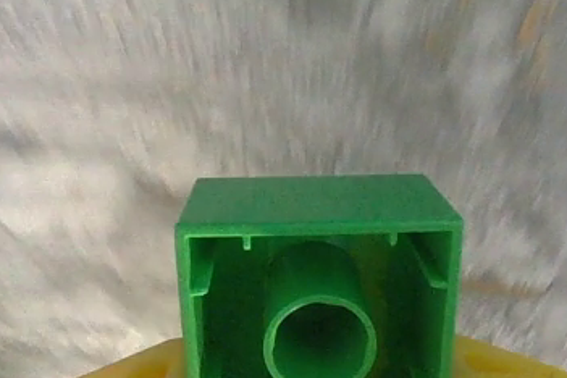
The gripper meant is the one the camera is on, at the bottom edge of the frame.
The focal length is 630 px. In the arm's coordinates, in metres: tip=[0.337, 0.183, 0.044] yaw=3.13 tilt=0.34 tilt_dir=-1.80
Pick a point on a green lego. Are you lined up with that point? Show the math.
Green lego: pixel (319, 281)
Where the gripper would land: (316, 371)
Gap right in the image ≈ -0.001 m
Gap up in the image ≈ 0.018 m
Image right, in the arm's axes = (cos(yaw), sin(yaw)) = (cos(3.13), sin(3.13)) = (-1.000, 0.012)
Image up, in the arm's axes = (-sin(yaw), cos(yaw)) = (-0.012, -1.000)
Move = gap right × image right + gap up × image up = -0.001 × (-1.000, 0.012) + 0.018 × (-0.012, -1.000) = (0.001, -0.018) m
Target = tip + move = (0.337, 0.183) + (0.001, -0.018) = (0.338, 0.165) m
Distance to move = √(0.001² + (-0.018)²) = 0.018 m
Lined up (within 0.02 m)? 0.018 < 0.02, so yes
